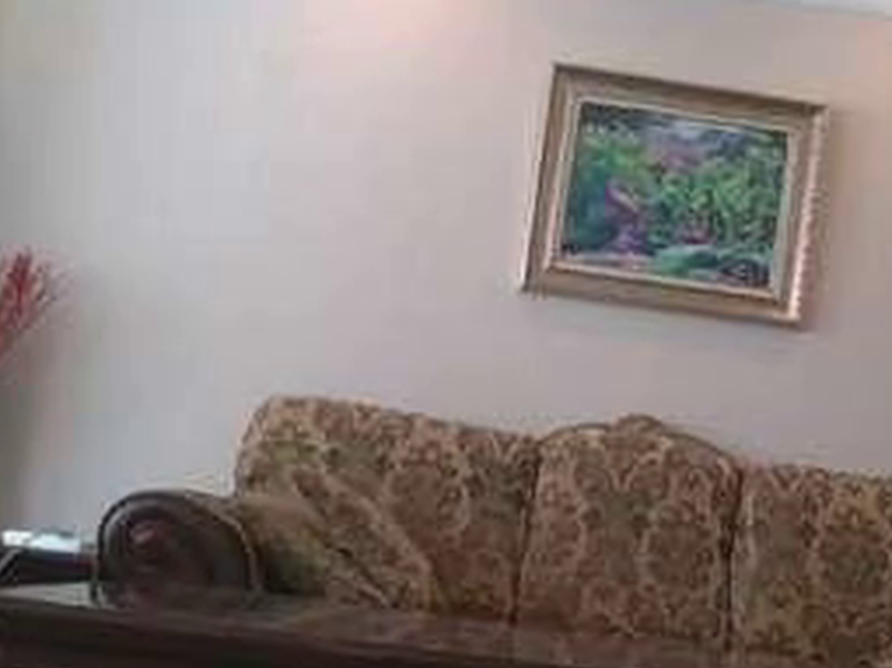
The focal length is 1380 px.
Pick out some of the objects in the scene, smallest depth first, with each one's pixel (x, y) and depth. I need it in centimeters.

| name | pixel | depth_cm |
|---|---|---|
| brown floral cushion | [313, 533] | 299.0 |
| brown floral cushion | [459, 494] | 350.5 |
| brown floral cushion | [631, 519] | 354.3 |
| framed painting | [687, 197] | 390.8 |

